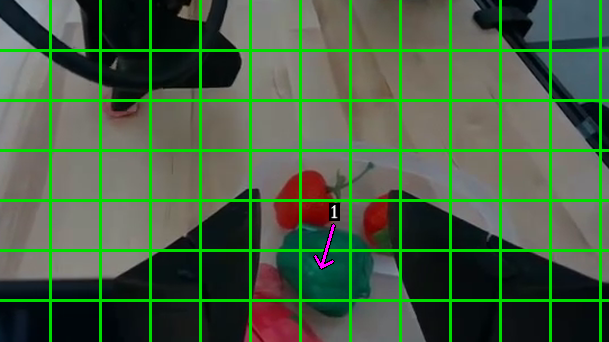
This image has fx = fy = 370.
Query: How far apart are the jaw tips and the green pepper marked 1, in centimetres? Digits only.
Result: 9.7
